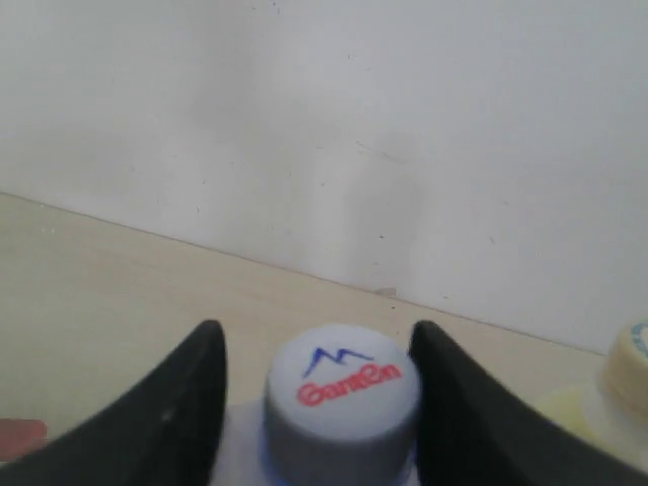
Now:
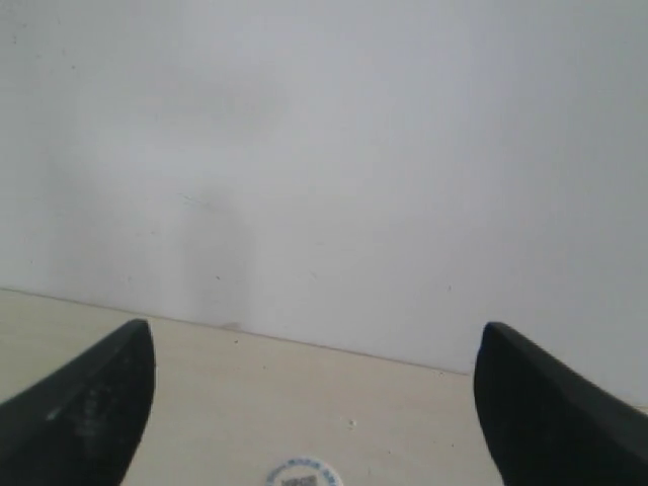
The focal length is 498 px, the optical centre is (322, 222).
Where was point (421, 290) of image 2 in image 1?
[622, 265]
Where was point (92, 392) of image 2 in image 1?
on the gripper
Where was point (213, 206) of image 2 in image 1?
[390, 156]
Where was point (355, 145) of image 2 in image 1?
[571, 87]
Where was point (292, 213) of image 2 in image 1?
[478, 166]
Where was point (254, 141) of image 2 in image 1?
[451, 83]
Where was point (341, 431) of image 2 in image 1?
hidden
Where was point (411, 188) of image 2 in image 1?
[632, 140]
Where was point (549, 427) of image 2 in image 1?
on the gripper
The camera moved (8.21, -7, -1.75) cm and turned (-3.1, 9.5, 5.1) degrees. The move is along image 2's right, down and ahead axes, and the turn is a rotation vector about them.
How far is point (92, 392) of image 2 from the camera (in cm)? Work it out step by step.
Match in image 1: it moves with the camera, so can't triangulate
Depth ≈ 8.8 cm
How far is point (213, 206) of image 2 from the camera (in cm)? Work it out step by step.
Match in image 1: (390, 156)
Lens distortion: small
Corrected for the turn = (390, 156) rotated by (3.1, -9.5, -5.1) degrees = (300, 127)
Parallax in x = 300 - 213 = 87 px
Pixels from centre = 300 - 322 = -22 px
Depth = (focal length × move right - pixels from centre × move ahead) / parallax = (498 × 8.21 - (-22) × (-1.75)) / 87 = (4088.58 - 38.5) / 87 = 4050.08 / 87 = 46.6 cm
